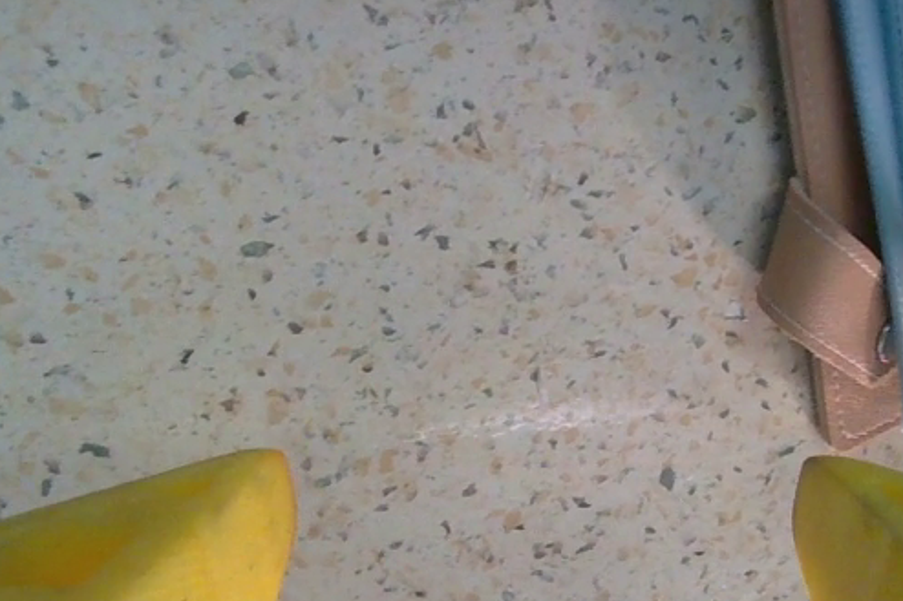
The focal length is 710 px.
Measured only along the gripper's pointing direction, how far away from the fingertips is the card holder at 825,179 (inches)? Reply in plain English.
2.3 in.

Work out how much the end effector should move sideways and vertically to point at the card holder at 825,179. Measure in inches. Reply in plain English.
Move 2.1 in right and 0.8 in up to align with the card holder at 825,179.

